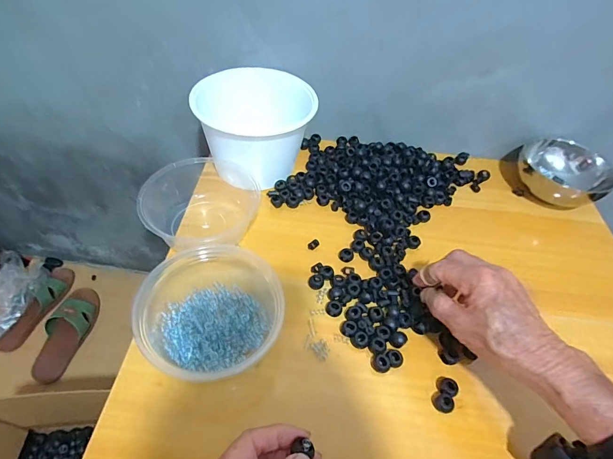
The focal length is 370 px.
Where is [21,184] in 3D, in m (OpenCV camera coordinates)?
(-0.624, -0.099, 0.782)

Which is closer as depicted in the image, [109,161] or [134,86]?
[134,86]

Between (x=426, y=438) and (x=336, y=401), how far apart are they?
85 millimetres

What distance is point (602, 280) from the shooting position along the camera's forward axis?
0.49m

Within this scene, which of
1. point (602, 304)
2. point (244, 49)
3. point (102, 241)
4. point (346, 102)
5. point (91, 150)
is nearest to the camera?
point (602, 304)

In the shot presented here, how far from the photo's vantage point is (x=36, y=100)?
0.61 meters

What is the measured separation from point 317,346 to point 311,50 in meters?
0.41

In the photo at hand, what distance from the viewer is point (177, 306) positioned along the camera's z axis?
1.252 feet

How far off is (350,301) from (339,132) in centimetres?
31.3

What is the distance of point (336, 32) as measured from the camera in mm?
512

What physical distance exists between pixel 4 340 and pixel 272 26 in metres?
0.88

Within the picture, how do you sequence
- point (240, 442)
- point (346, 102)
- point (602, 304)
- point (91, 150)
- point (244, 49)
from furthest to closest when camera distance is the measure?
point (91, 150), point (346, 102), point (244, 49), point (602, 304), point (240, 442)

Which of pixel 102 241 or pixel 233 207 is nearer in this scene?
pixel 233 207

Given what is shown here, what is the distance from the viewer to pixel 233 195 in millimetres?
522

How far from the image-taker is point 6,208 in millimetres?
847

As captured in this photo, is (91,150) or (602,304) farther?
(91,150)

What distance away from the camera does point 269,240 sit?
47.8 centimetres

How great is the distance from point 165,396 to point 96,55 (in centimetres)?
50.1

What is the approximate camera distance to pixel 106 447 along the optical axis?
0.31 m

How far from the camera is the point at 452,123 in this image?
1.956ft

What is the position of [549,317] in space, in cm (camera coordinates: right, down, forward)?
(28.8, 10.5, 45.6)

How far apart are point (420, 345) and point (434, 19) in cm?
40.9

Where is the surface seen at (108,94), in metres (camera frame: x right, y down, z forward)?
(-0.325, -0.221, 0.591)
